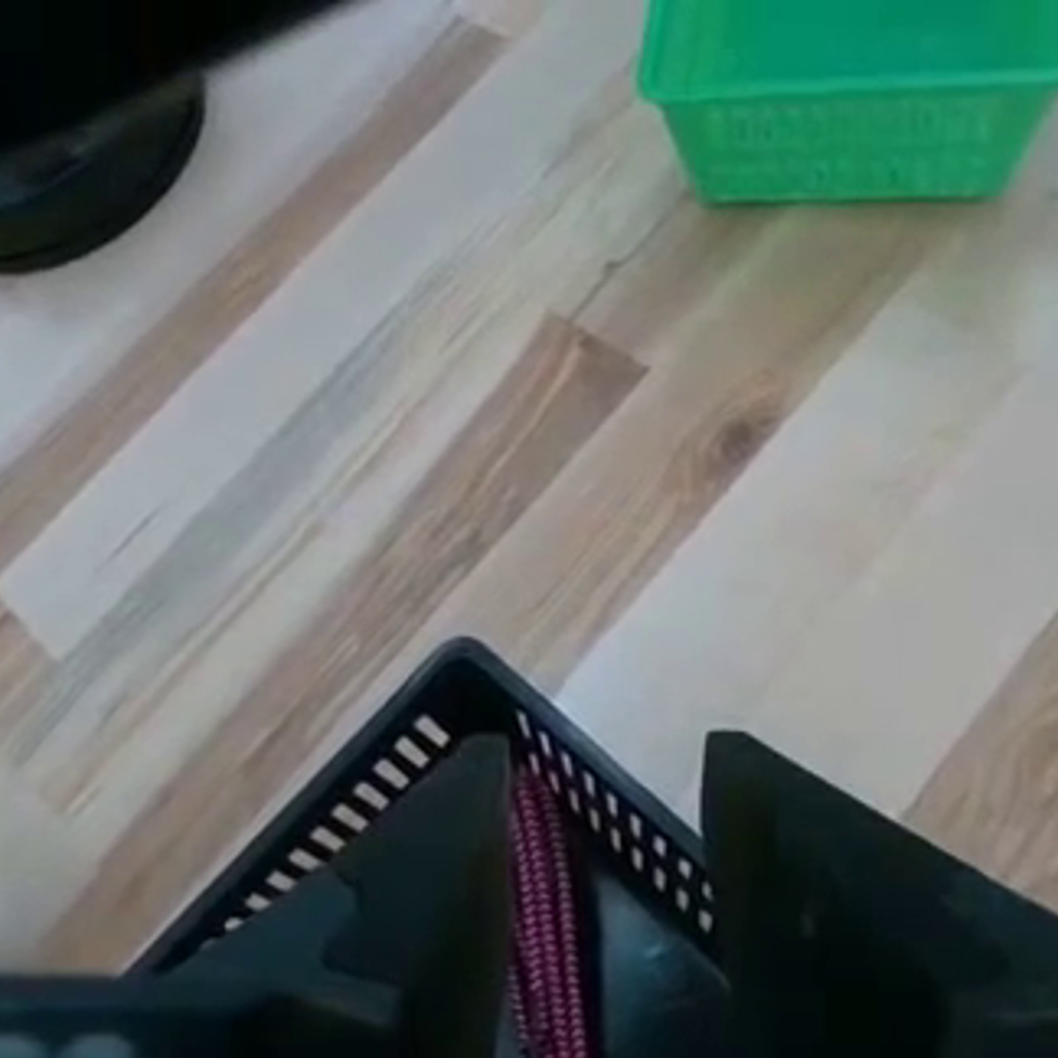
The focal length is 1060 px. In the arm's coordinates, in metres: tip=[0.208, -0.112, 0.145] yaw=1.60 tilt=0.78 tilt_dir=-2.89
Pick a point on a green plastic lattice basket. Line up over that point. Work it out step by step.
Green plastic lattice basket: at (834, 99)
Spot straight below the gripper: (710, 935)
Gap right in the picture ≈ 0.051 m
Gap up in the picture ≈ 0.205 m
Picture right, in the arm's axes = (cos(yaw), sin(yaw)) = (cos(1.60), sin(1.60)) = (-0.029, 1.000)
Picture up, in the arm's axes = (-sin(yaw), cos(yaw)) = (-1.000, -0.029)
Move = gap right × picture right + gap up × picture up = 0.051 × (-0.029, 1.000) + 0.205 × (-1.000, -0.029) = (-0.206, 0.045) m
New position = tip + move = (0.208, -0.112) + (-0.206, 0.045) = (0.002, -0.067) m
Length of the move = √((-0.206)² + 0.045²) = 0.211 m
Lined up before the move (within 0.02 m)? 0.211 ≥ 0.02, so no
